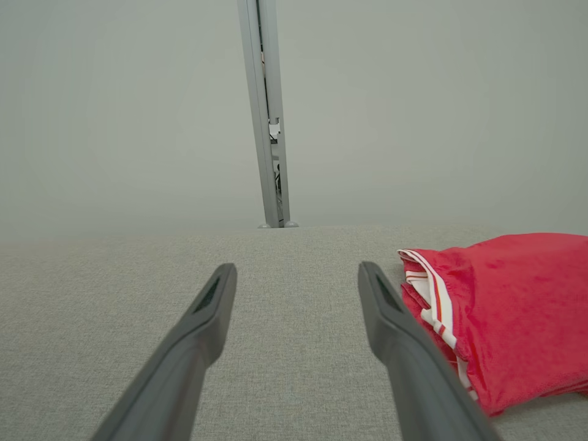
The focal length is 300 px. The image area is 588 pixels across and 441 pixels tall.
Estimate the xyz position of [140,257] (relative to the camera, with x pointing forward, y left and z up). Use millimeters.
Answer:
(426, 221, -53)

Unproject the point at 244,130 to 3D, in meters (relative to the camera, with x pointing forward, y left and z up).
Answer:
(0.720, 0.117, 0.210)

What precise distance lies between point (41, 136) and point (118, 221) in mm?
262

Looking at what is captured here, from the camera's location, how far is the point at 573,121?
0.68 meters

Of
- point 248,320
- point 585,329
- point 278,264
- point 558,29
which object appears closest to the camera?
point 585,329

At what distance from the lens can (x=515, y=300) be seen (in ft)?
0.78

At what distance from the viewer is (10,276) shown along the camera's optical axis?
1.346 ft

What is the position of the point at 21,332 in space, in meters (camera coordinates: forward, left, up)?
(0.297, 0.285, -0.117)

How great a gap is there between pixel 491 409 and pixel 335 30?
681 millimetres

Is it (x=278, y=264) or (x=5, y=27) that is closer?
(x=278, y=264)

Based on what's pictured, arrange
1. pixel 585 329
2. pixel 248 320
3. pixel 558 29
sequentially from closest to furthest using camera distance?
pixel 585 329 → pixel 248 320 → pixel 558 29

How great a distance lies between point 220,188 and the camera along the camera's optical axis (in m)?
0.78

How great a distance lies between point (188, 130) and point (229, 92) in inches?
5.23

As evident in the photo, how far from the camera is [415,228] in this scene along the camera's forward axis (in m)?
0.48

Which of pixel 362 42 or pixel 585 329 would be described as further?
pixel 362 42

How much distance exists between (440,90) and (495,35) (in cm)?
13.9

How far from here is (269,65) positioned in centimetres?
66.8

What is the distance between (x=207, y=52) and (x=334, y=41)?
26.5 cm

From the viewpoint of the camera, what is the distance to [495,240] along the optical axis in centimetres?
32.3

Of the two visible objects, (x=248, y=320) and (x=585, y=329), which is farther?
(x=248, y=320)

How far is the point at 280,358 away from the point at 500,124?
2.391 ft

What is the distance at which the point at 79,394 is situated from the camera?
0.23 metres

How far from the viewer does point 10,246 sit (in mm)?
525
